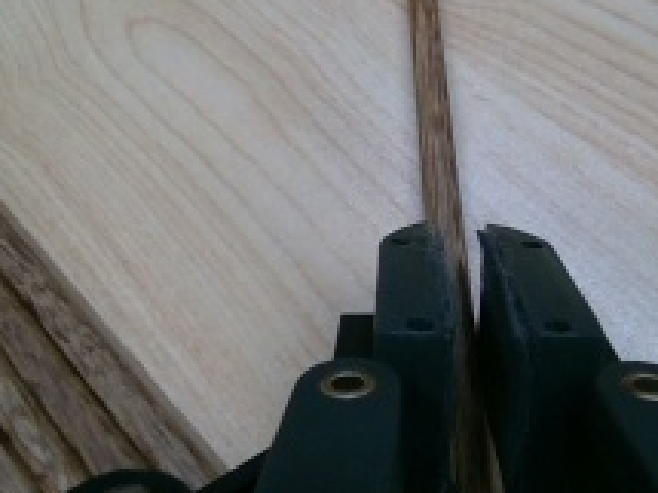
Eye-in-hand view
quick check: pixel [81, 22] or the chopstick at [442, 182] closer to cam?
1. pixel [81, 22]
2. the chopstick at [442, 182]
2
quick check: pixel [631, 185] or pixel [628, 372] closer to cam?
1. pixel [628, 372]
2. pixel [631, 185]
1
quick check: pixel [583, 87] or pixel [583, 445] closer to cam?
1. pixel [583, 87]
2. pixel [583, 445]
2
How much distance separates the camera from pixel [234, 264]?
1. 185 millimeters
2. 82 millimeters
3. 123 millimeters
4. 55 millimeters
3
At what distance from the camera does pixel [59, 319] appear?
1. 120 millimeters
2. 55 millimeters
3. 25 millimeters
1
How far would I have to move to get from pixel [631, 185] to the chopstick at [442, 182] in a straight line?
1. 25 millimeters
2. 36 millimeters
2
distance pixel [628, 372] and pixel [583, 445]
Give it in mm. A rough figure will do.
9 millimeters
In three-dimensional space, how far apart are pixel [59, 319] and pixel [583, 87]?
1. 32 millimeters
2. 202 millimeters
3. 59 millimeters
4. 109 millimeters
4
